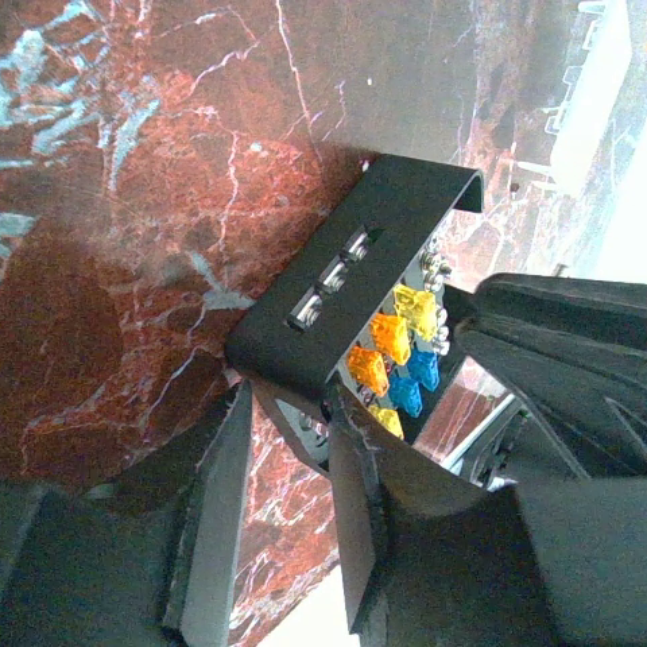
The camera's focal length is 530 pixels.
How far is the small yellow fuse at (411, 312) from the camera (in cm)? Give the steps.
Real size: about 1.0 cm
Edges: (399, 314), (434, 310)
Size in pixels = sqrt((434 - 399)^2 + (314 - 310)^2) = 35 px
Depth = focal length * real size / size in pixels = 530 * 1.0 / 35 = 15.1 cm
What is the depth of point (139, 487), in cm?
7.5
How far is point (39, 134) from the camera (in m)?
0.086
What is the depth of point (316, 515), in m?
0.230
